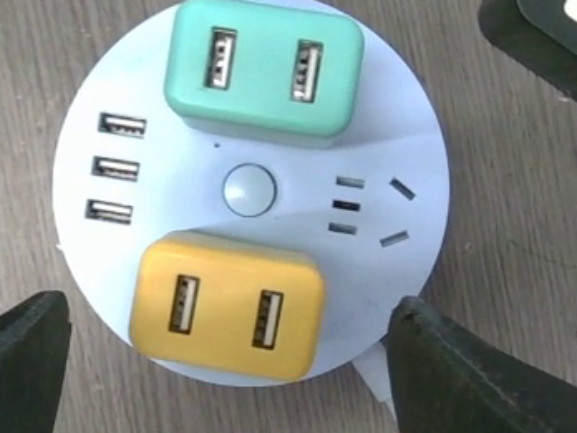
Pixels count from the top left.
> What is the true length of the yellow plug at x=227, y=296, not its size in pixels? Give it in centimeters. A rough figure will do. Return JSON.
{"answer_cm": 4}
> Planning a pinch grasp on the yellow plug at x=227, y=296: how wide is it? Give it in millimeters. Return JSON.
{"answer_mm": 27}
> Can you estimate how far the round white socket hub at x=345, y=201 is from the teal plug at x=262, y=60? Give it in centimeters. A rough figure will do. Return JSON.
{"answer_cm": 6}
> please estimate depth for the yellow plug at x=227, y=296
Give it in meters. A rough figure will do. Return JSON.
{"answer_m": 0.15}
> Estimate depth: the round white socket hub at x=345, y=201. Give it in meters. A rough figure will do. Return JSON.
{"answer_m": 0.19}
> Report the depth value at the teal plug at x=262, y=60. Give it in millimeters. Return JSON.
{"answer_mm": 148}
